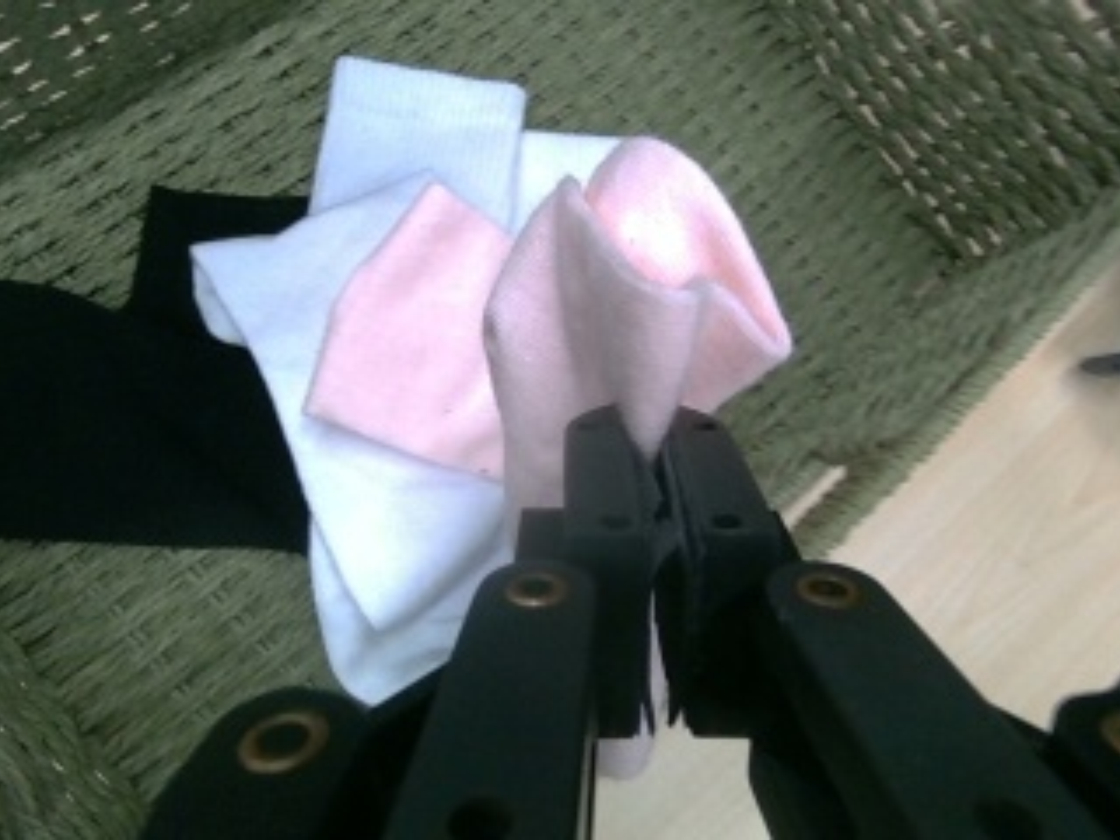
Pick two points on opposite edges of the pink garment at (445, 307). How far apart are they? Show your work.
True size ≈ 7.8 cm
Edge pixels: (399, 446), (476, 214)
Size in the image = √((476 − 399)² + (446 − 214)²) = 244 px
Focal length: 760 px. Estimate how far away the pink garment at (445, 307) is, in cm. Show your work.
Distance from the camera = focal length × true size ÷ size in the image = 760 × 7.8 ÷ 244 = 24.3 cm
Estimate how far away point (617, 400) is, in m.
0.116
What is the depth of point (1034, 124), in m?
0.266
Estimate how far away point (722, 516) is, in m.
0.082
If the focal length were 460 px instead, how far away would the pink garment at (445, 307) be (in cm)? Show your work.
Distance from the camera = focal length × true size ÷ size in the image = 460 × 7.8 ÷ 244 = 14.7 cm
